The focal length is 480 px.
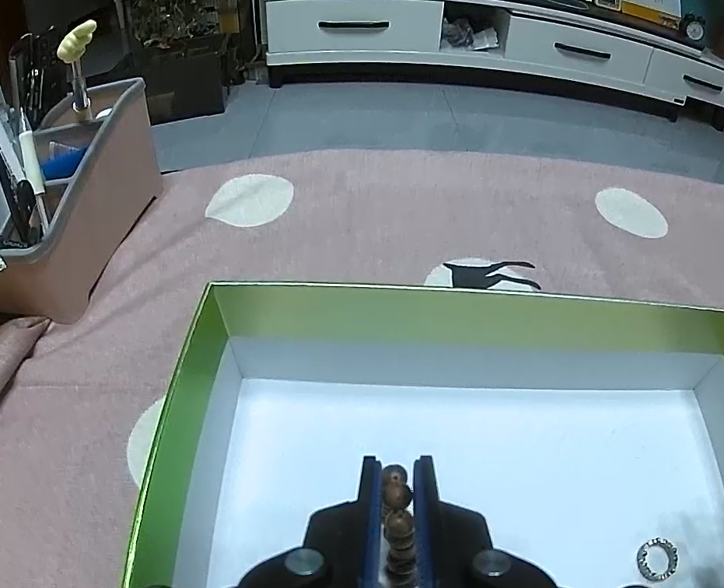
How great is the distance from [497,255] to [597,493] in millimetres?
176

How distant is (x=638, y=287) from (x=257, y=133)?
1.292 metres

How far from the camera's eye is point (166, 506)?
14.7 centimetres

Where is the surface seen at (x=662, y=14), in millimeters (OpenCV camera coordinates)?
(1241, -1258, 1497)

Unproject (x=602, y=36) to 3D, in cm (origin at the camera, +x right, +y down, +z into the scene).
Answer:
(85.2, -97.7, 141.7)

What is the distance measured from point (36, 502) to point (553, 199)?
0.421 meters

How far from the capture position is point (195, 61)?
1.357 m

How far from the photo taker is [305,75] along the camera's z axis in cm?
161.5

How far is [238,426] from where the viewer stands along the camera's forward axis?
0.744 feet

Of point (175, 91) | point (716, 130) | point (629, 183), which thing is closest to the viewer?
point (629, 183)

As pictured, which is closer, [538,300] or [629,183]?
[538,300]

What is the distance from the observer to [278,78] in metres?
1.610

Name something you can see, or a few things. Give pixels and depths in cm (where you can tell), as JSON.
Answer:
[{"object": "brown bead bracelet", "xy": [398, 523]}, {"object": "grey organiser", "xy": [84, 219], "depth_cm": 27.9}]

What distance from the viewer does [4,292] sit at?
0.250 m

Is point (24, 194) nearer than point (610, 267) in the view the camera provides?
Yes

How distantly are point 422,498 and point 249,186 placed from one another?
327 mm

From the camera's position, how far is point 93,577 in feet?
0.558

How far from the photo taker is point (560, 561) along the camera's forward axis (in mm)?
177
